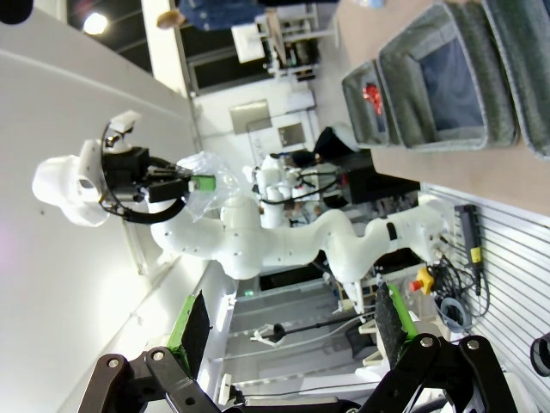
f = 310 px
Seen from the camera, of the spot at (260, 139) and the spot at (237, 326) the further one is the spot at (260, 139).
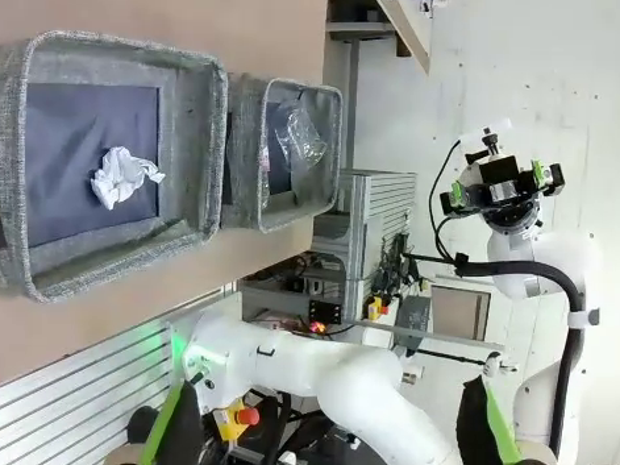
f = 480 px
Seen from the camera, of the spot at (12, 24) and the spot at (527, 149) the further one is the spot at (527, 149).
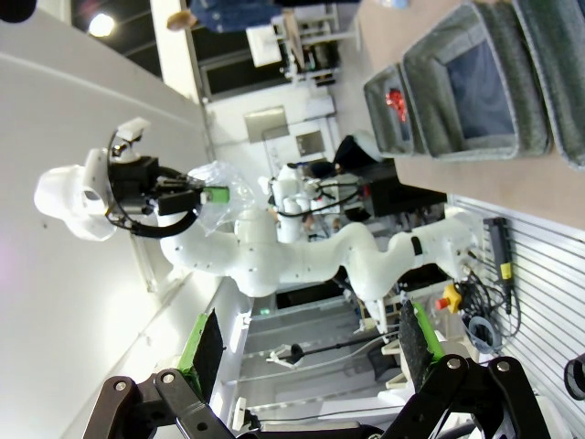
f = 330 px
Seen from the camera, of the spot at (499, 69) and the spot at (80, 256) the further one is the spot at (80, 256).
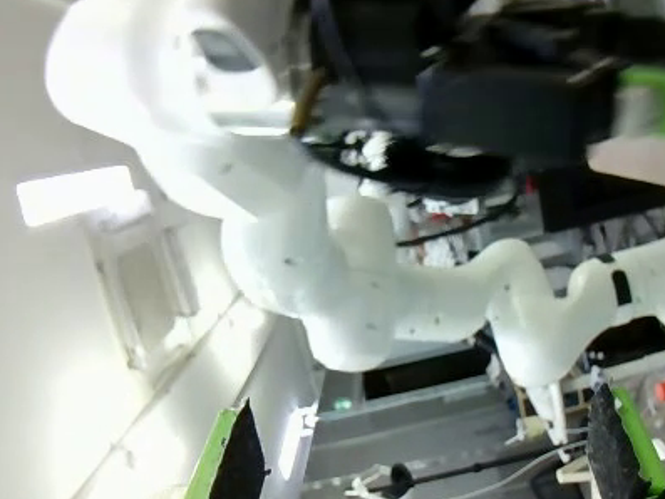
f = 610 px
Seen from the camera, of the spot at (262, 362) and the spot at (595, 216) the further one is the spot at (262, 362).
